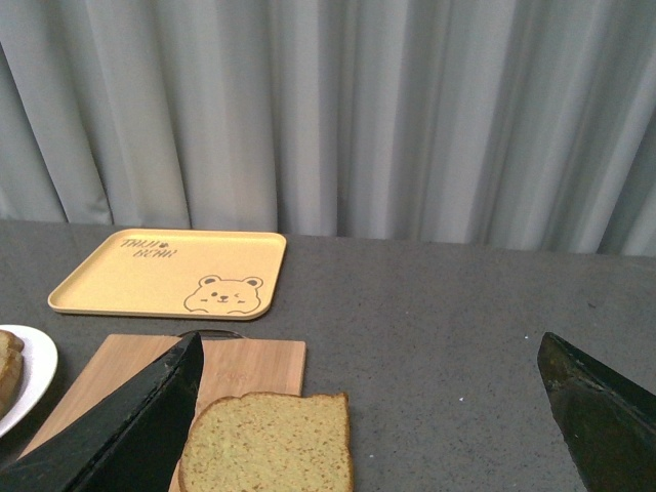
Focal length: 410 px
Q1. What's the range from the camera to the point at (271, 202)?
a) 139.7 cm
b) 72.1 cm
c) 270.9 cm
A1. b

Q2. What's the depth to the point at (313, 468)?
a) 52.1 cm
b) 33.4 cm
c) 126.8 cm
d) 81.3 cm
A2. b

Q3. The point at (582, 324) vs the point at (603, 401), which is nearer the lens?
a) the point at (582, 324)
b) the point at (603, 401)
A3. b

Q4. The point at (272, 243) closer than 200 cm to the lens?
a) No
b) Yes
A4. b

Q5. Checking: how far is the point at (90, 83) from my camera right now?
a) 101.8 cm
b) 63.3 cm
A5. b

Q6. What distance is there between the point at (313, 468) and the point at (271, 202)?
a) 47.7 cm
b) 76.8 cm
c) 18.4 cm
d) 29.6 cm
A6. a

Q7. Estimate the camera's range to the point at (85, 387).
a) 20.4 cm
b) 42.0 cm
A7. b

